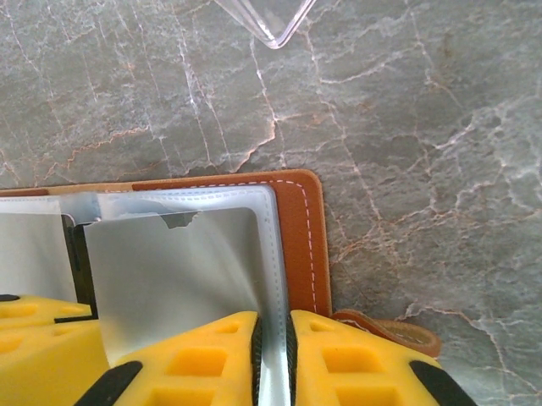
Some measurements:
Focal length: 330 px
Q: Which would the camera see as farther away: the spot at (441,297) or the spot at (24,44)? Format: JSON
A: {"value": "spot at (24,44)"}
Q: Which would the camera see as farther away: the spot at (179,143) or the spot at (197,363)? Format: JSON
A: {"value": "spot at (179,143)"}
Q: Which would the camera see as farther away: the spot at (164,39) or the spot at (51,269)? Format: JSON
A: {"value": "spot at (51,269)"}
